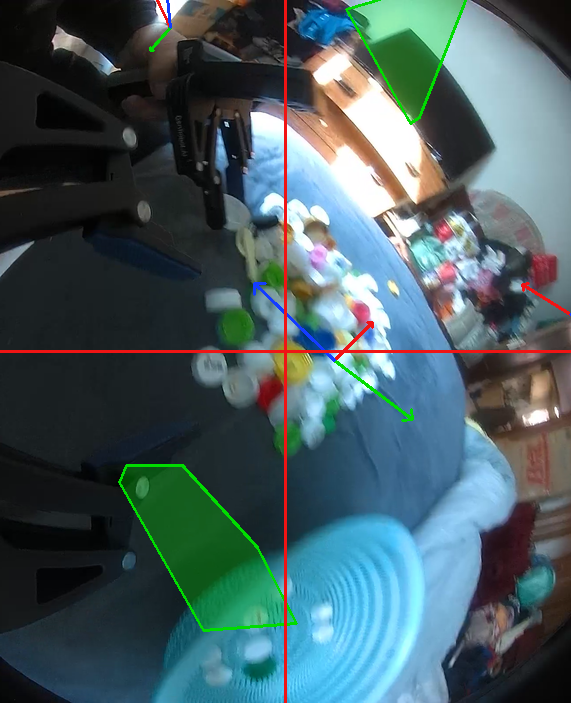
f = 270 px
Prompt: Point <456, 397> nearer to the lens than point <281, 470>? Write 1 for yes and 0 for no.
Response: 0

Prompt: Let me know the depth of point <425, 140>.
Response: 783 mm

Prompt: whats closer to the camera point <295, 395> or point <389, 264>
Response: Point <295, 395>

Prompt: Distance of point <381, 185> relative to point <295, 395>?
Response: 1228 mm

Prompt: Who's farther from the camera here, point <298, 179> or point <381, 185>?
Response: Point <381, 185>

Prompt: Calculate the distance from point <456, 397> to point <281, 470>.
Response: 980 mm

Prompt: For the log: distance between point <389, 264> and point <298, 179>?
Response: 351 mm

